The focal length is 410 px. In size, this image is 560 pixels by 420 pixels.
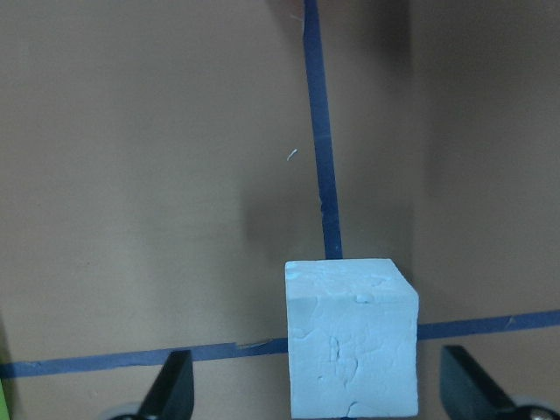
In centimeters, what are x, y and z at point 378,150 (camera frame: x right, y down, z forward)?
(5.4, -3.4, 22.7)

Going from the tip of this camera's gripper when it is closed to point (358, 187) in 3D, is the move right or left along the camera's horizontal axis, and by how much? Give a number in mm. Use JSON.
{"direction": "right", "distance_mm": 31}

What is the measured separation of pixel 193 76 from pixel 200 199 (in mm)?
68

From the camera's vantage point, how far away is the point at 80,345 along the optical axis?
25.0cm

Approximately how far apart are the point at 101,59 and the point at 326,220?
0.15m

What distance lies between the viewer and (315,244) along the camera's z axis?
0.775ft

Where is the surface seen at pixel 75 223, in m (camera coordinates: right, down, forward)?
(-0.121, 0.007, 0.238)

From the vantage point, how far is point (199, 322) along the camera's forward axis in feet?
0.81

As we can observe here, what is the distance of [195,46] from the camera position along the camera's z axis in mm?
220

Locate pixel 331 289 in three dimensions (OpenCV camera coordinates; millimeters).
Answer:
(23, 36, 191)

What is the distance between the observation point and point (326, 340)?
183mm

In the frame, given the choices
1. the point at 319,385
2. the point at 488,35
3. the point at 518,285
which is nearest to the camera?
the point at 319,385

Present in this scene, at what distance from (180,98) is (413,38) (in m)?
0.13

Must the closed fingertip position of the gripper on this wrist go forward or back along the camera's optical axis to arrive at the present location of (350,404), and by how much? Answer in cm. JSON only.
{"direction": "forward", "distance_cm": 2.7}

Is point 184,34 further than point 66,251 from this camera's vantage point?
No

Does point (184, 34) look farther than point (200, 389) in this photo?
No

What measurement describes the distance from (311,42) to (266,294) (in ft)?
0.47

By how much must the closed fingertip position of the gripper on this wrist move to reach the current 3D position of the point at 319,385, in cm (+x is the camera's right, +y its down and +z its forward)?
(0.5, 2.2, 2.6)

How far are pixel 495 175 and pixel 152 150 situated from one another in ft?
0.64

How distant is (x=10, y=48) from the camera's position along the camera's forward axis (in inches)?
8.76

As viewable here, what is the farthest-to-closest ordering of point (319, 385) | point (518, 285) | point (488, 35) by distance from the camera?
point (518, 285)
point (488, 35)
point (319, 385)

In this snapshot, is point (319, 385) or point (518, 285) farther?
point (518, 285)

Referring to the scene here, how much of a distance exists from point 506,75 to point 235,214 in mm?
167

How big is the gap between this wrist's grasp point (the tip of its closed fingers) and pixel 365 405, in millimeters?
49

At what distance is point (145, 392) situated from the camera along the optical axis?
0.26 meters

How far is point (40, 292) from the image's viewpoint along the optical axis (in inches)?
9.66

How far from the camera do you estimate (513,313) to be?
24.0cm
